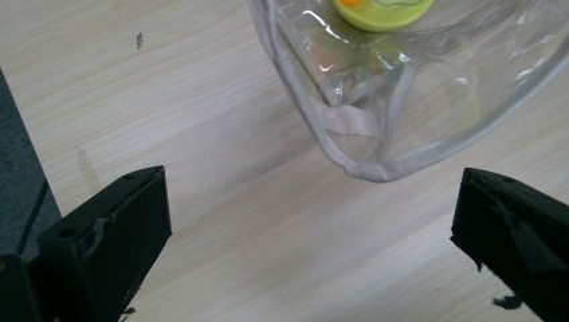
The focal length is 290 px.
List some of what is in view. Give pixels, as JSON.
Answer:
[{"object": "yellow-green ring", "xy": [381, 10]}]

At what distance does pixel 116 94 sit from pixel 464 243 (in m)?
0.261

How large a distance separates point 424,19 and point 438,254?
0.207 metres

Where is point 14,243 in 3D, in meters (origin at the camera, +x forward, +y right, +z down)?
(0.816, -0.763, 0.232)

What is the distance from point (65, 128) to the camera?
0.236 m

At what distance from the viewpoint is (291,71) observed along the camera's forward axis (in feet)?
0.390

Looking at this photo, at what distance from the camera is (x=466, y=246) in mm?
86

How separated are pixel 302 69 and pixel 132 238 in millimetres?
211

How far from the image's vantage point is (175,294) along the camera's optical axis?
0.220 metres

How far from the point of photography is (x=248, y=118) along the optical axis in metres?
0.243

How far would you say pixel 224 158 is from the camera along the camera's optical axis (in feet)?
0.777

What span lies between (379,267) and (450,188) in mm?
89

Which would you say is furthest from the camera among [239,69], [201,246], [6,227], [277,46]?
[6,227]

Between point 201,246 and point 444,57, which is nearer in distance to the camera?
point 201,246

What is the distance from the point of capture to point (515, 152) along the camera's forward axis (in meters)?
0.249

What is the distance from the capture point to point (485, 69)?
0.851 ft

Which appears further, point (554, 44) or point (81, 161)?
point (554, 44)

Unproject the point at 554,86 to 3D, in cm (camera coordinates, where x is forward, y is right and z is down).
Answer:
(26.1, 24.4, -6.7)
